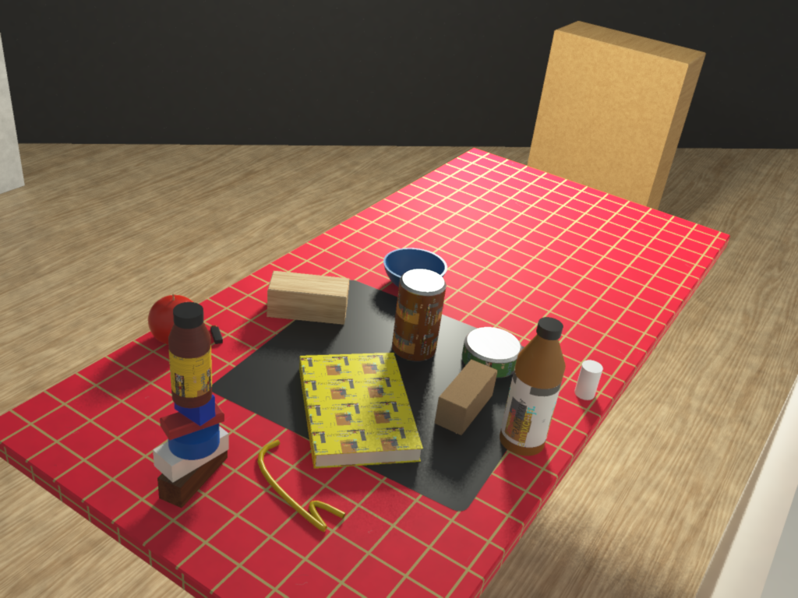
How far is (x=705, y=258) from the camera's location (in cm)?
154.7

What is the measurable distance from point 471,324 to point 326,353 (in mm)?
244

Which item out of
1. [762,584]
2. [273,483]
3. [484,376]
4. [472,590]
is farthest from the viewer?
[484,376]

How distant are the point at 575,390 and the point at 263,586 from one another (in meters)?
0.532

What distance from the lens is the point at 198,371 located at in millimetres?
845

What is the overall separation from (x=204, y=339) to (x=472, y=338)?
0.467 m

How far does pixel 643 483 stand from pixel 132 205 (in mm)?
2197

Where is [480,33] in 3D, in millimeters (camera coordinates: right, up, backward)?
(382, 1244, -3819)

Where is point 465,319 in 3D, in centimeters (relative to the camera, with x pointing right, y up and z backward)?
(10.5, -3.3, -128.9)

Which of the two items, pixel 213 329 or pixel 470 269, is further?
pixel 470 269

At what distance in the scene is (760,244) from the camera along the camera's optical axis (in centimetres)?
354.3

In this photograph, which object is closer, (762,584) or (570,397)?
(762,584)

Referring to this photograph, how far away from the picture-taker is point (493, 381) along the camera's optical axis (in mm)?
1113

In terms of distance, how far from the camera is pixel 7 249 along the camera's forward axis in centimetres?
288.1

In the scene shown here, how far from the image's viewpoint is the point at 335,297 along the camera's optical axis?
1.215m

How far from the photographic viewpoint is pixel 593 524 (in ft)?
6.831

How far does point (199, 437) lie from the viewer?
0.895 metres
